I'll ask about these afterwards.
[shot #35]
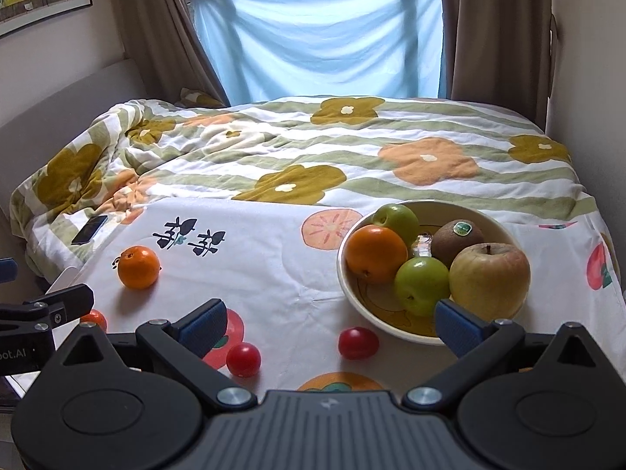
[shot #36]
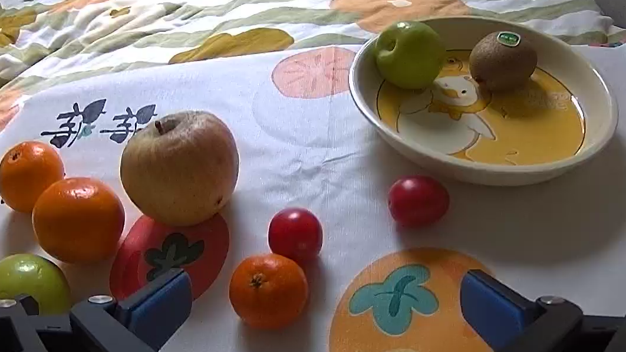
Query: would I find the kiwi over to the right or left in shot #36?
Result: Right.
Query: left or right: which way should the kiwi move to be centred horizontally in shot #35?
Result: Left.
